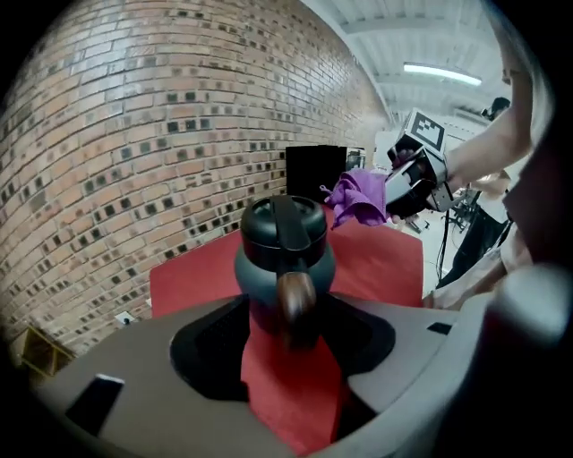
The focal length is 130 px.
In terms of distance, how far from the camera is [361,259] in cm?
36.7

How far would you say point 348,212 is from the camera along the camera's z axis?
0.599 ft

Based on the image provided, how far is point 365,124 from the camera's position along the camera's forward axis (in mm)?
1765

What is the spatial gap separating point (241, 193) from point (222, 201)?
0.385 feet

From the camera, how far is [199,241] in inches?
25.66

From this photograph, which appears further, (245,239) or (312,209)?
(312,209)

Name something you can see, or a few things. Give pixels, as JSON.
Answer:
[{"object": "handle", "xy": [295, 300]}]

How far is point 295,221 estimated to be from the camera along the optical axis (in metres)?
0.100

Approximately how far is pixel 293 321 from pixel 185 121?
2.350ft

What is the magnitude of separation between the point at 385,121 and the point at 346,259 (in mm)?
4972

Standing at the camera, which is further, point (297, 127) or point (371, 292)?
point (297, 127)

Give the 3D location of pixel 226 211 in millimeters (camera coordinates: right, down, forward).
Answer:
(-304, -69, 714)

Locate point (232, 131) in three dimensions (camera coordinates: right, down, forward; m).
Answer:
(-0.243, -0.457, 0.563)

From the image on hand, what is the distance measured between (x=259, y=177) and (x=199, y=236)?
1.561ft

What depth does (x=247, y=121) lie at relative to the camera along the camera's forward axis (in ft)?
1.942

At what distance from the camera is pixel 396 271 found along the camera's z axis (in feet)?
1.026

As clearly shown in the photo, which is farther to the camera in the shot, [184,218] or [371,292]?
[184,218]

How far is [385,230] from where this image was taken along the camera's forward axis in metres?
0.499
